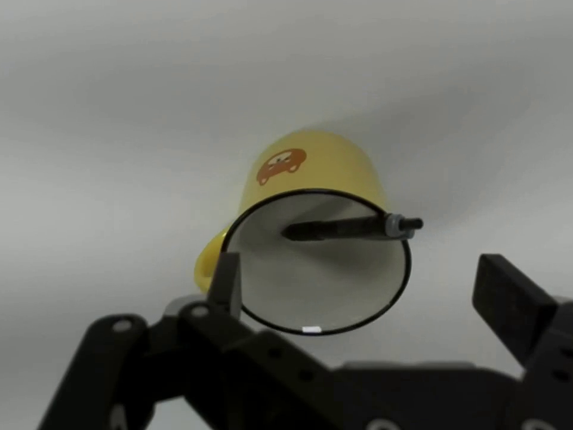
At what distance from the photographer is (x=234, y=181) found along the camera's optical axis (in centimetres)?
28.8

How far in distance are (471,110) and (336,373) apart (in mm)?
221

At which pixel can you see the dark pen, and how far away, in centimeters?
(341, 229), 22.3 centimeters

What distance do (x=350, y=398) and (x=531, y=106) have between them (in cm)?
24.4

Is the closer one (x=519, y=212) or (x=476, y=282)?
(x=476, y=282)

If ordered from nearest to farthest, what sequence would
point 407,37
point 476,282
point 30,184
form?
point 476,282 < point 407,37 < point 30,184

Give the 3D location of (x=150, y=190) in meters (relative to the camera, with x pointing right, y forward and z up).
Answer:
(-0.092, 0.294, 0.017)

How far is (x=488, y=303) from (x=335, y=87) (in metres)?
0.152

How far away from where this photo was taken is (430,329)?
0.365 m

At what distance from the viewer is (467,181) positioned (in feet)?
0.939

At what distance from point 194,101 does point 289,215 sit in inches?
3.56

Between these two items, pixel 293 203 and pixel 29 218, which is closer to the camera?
pixel 293 203

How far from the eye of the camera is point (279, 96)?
10.11 inches

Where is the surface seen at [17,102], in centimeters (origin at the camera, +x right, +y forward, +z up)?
(-16.3, 26.2, 6.8)

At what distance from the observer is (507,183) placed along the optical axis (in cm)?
28.7

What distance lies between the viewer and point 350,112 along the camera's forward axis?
0.859 ft

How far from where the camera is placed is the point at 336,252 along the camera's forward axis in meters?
0.276

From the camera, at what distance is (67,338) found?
0.380 meters
